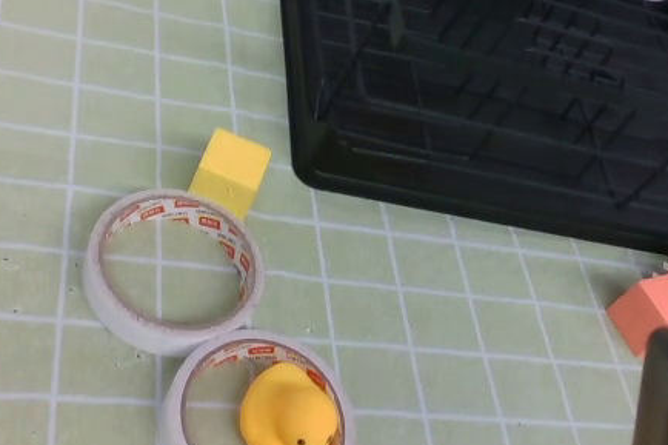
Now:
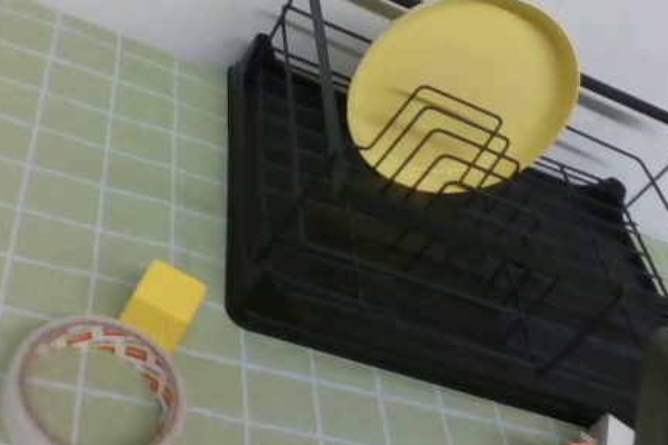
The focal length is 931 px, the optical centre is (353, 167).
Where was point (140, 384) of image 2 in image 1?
[217, 252]
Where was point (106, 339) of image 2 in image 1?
[179, 211]
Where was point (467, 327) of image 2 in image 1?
[540, 165]
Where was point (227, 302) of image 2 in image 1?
[293, 162]
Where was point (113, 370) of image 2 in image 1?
[189, 240]
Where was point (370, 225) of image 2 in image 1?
[433, 68]
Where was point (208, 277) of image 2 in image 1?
[273, 139]
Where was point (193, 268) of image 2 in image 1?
[256, 132]
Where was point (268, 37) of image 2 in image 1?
out of view
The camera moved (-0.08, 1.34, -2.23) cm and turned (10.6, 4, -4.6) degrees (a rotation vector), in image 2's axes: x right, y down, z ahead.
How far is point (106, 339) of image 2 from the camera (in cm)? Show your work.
In image 1: (179, 211)
Lens distortion: small
With the camera's turn undone = (179, 211) rotated by (-10.6, -4, 4.6) degrees = (95, 372)
Shift in y = 372 − 339 = 33 px
Pixels from centre = 372 − 167 = 205 px
Depth = (focal length × move down − pixels from centre × move ahead) ÷ shift = (931 × 1.34 − 205 × (-2.23)) ÷ 33 = (1247.54 − (-457.15)) ÷ 33 = 1704.69 ÷ 33 = 51.7 cm
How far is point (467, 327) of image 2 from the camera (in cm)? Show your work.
In image 1: (540, 165)
Lens distortion: small
With the camera's turn undone = (540, 165) rotated by (-10.6, -4, 4.6) degrees = (468, 351)
Shift in y = 351 − 327 = 24 px
Pixels from centre = 351 − 167 = 184 px
Depth = (focal length × move down − pixels from centre × move ahead) ÷ shift = (931 × 1.34 − 184 × (-2.23)) ÷ 24 = (1247.54 − (-410.32)) ÷ 24 = 1657.86 ÷ 24 = 69.1 cm
